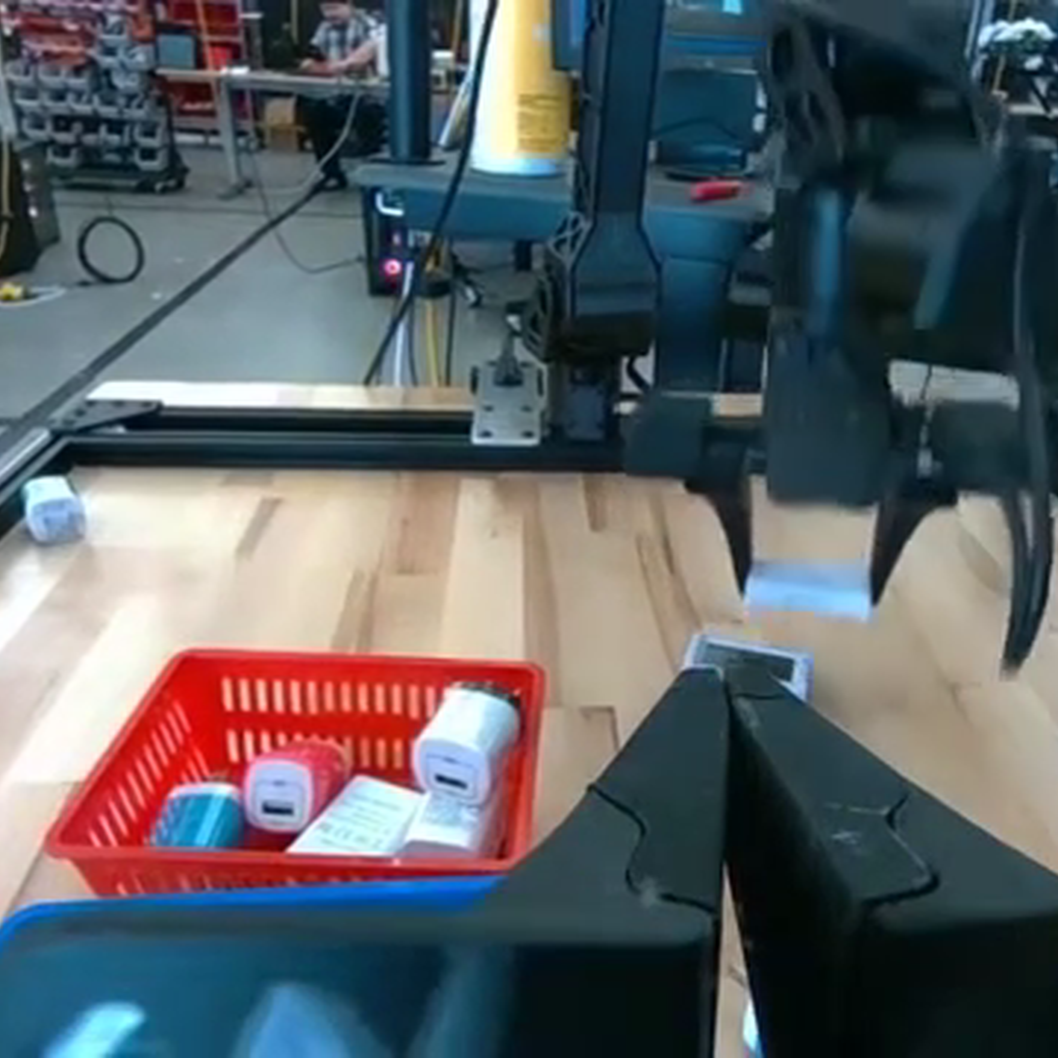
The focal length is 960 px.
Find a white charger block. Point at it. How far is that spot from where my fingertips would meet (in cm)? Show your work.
Where the fingertips would meet: at (722, 703), depth ≈ 11.0 cm
White charger block: at (471, 733), depth ≈ 33.4 cm
Ahead = object depth - fingertip depth = 33.4 - 11.0 = 22.4 cm
Right of the fingertips ≈ -6.7 cm
Down from the fingertips ≈ 5.0 cm
Distance = √(ahead² + right² + down²) = √(22.4² + (-6.7)² + 5.0²) = 23.9 cm
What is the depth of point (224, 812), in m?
0.34
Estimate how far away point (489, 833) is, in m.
0.34
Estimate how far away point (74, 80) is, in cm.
413.3
